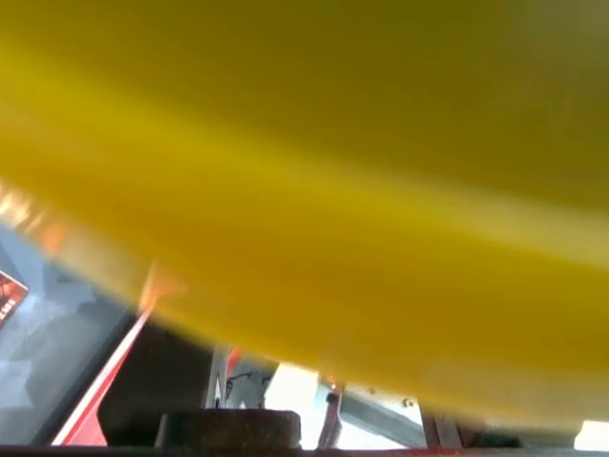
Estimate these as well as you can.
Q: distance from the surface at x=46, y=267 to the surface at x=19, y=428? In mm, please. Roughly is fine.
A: 85
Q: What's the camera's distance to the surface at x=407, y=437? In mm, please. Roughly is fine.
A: 343
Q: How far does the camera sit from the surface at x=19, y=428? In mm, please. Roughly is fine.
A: 197
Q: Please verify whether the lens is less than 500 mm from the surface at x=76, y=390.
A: yes
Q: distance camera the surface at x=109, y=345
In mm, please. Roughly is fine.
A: 224
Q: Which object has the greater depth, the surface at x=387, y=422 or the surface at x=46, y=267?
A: surface at x=387, y=422
